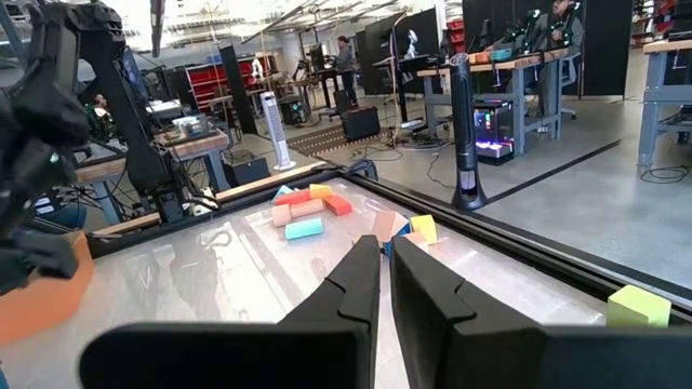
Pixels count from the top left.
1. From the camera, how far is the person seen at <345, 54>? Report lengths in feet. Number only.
15.0
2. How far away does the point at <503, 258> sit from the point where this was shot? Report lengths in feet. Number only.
1.4
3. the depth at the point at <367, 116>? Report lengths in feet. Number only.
14.9
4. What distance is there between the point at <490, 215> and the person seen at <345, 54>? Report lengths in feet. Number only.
10.2
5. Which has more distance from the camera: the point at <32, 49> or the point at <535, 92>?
point at <535, 92>
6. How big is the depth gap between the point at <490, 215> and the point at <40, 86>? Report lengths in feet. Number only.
6.6
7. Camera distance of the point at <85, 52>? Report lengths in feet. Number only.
1.8
